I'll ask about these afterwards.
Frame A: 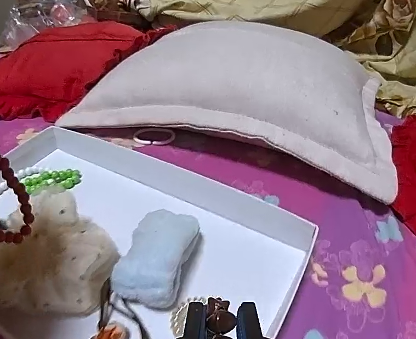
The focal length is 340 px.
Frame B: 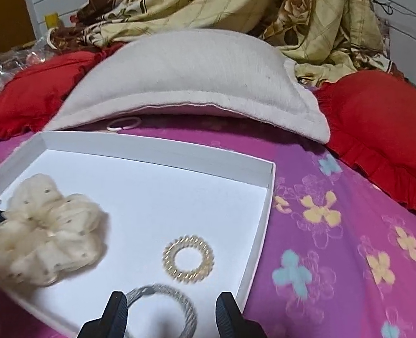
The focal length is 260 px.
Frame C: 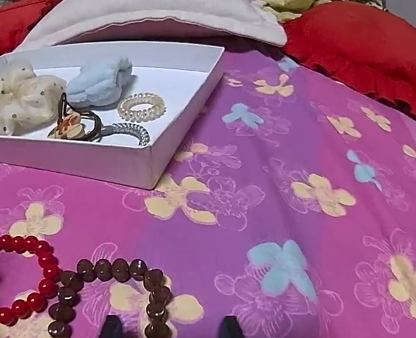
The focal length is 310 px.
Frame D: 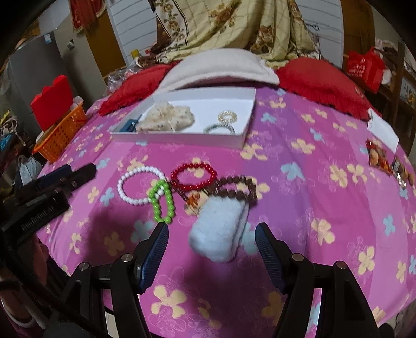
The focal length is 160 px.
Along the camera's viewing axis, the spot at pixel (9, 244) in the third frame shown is 6 inches out.
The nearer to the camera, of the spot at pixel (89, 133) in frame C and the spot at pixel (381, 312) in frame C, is the spot at pixel (381, 312) in frame C.
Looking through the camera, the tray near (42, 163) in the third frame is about 8 inches away.
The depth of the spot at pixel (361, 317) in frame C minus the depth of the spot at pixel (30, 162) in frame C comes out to -3 inches.
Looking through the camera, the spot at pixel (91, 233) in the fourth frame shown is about 9 inches away.
